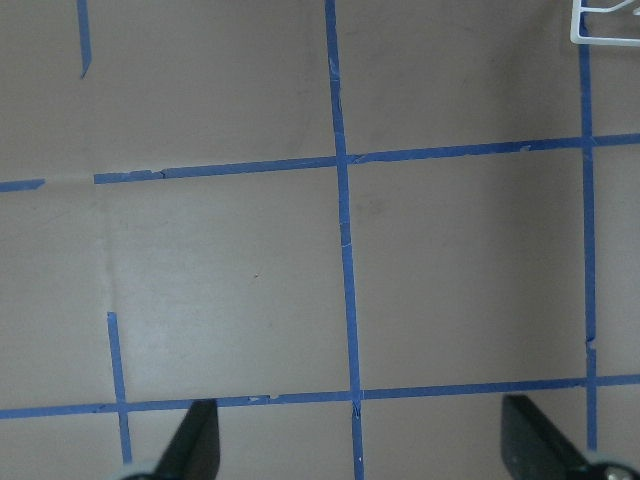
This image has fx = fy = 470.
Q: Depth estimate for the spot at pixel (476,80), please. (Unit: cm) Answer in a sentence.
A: That's 45.0 cm.
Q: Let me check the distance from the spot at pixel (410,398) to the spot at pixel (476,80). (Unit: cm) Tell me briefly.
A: Best guess: 32.5 cm.
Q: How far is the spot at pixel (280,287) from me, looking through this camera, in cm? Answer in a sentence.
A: The camera is 47.6 cm from the spot at pixel (280,287).
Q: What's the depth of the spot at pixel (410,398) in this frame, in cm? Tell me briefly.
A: About 48.1 cm from the camera.
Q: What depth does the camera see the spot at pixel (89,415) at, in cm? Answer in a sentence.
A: The spot at pixel (89,415) sits about 49.7 cm away.
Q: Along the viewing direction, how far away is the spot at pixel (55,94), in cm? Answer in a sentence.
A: I'd estimate 46.8 cm.
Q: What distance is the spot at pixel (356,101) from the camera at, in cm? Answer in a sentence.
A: The depth is 45.6 cm.
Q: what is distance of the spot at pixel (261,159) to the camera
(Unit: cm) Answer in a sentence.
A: The depth is 46.5 cm.
